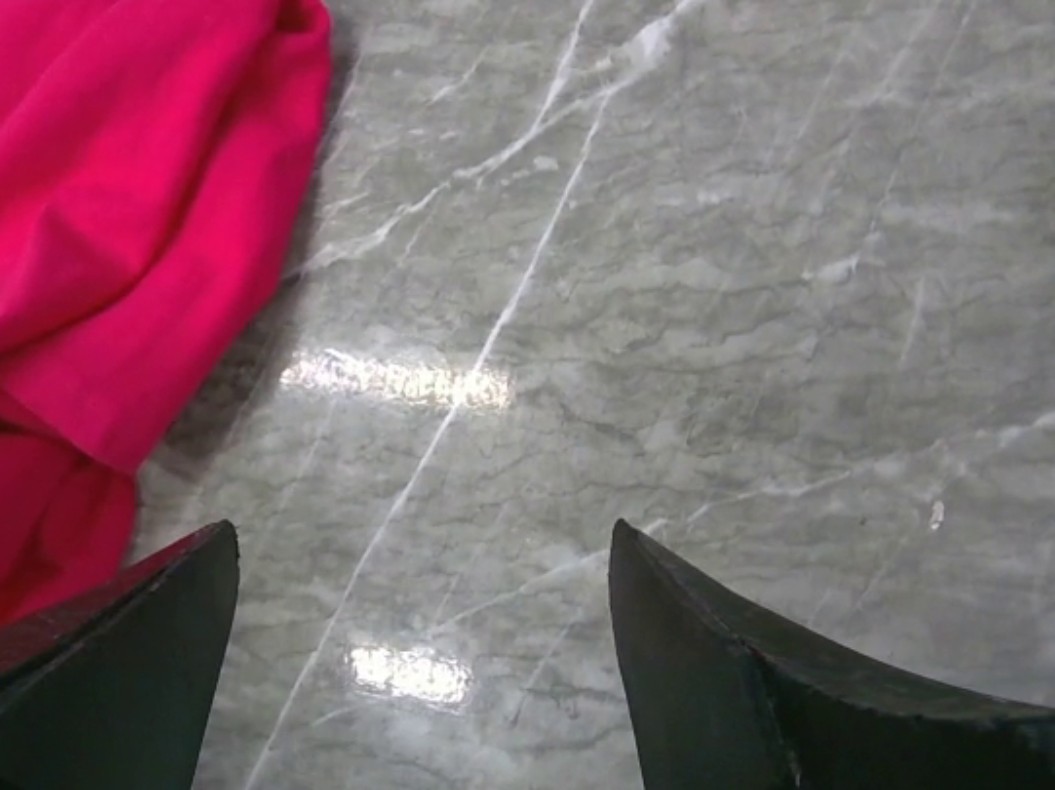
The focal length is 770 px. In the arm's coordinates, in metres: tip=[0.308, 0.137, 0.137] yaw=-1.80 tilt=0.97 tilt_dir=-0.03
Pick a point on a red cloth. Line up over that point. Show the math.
Red cloth: pixel (61, 174)
Spot straight below the gripper: (535, 524)
Error right in the image ≈ -0.172 m
Error up in the image ≈ 0.131 m
Image right, in the arm's axes = (cos(yaw), sin(yaw)) = (cos(-1.80), sin(-1.80)) = (-0.227, -0.974)
Image up, in the arm's axes = (-sin(yaw), cos(yaw)) = (0.974, -0.227)
Move = error right * image right + error up * image up = -0.172 * (-0.227, -0.974) + 0.131 * (0.974, -0.227) = (0.167, 0.138) m
Target = tip + move = (0.308, 0.137) + (0.167, 0.138) = (0.475, 0.275) m
Length of the move = sqrt(0.167^2 + 0.138^2) = 0.217 m
Lined up already (within 0.02 m)? 0.217 >= 0.02, so no
